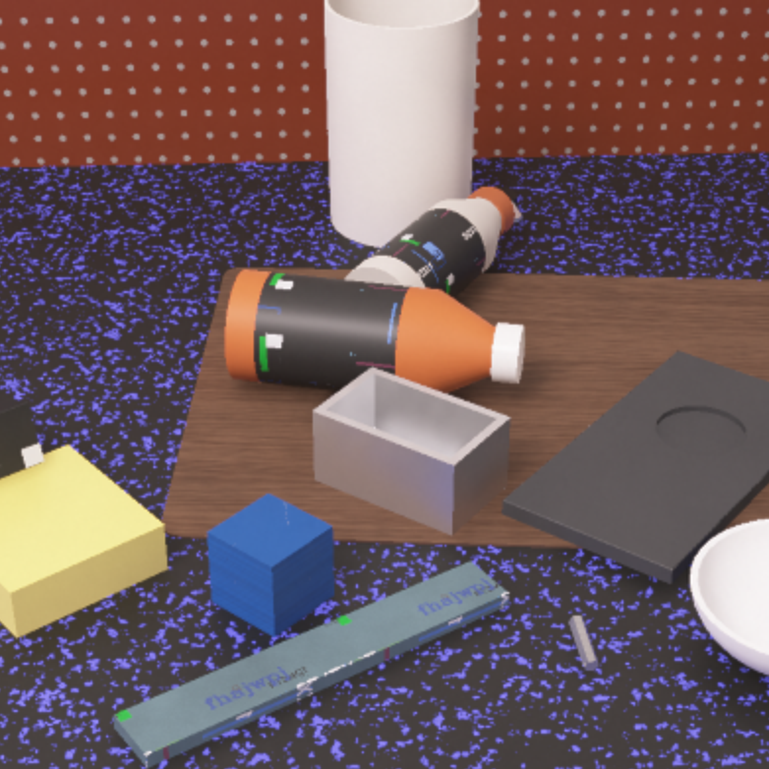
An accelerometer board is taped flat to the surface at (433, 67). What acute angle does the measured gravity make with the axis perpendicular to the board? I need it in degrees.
89°
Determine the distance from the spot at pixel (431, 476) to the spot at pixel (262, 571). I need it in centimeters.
10.5 centimeters
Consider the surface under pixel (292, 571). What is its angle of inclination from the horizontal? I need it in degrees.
90°
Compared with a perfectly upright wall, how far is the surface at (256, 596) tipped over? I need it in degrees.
0°
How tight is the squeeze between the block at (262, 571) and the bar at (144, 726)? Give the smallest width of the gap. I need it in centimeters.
1.2 centimeters
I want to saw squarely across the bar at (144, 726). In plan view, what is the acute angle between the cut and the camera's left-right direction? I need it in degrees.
56°
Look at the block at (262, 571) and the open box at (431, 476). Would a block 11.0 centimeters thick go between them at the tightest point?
Nope
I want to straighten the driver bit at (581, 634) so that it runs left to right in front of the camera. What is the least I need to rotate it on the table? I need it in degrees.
83°
